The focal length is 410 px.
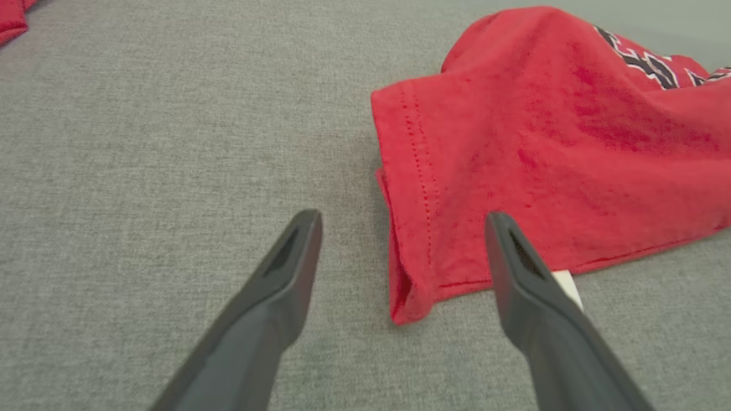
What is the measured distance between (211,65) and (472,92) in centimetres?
14.4

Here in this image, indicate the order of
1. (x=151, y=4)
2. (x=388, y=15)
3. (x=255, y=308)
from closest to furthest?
(x=255, y=308) → (x=151, y=4) → (x=388, y=15)

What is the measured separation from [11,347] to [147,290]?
1.55 inches

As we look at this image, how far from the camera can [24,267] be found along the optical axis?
14.0cm

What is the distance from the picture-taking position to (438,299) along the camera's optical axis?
15.2 centimetres

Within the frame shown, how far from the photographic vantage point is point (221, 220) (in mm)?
162

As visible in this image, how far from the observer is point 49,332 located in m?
0.13

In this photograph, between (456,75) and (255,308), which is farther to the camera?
(456,75)

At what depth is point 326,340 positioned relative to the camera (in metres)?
0.14

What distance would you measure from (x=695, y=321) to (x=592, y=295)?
0.162ft

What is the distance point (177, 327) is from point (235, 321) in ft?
0.25

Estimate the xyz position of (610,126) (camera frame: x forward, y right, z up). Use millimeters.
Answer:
(182, 114, 37)

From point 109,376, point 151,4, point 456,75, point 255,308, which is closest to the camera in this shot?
point 255,308

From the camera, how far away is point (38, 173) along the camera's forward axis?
0.16m

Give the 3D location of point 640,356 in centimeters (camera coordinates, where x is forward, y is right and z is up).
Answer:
(15.3, 10.8, -5.9)

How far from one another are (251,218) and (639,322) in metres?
0.16

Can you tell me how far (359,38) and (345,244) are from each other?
169 millimetres

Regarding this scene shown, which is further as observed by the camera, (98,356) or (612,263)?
(612,263)

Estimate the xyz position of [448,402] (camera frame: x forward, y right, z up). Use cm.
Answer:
(13.5, 2.7, -6.5)

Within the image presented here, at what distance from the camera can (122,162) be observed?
173mm

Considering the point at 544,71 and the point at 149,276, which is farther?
the point at 544,71

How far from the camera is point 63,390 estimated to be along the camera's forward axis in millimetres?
120

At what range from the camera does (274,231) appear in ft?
0.53
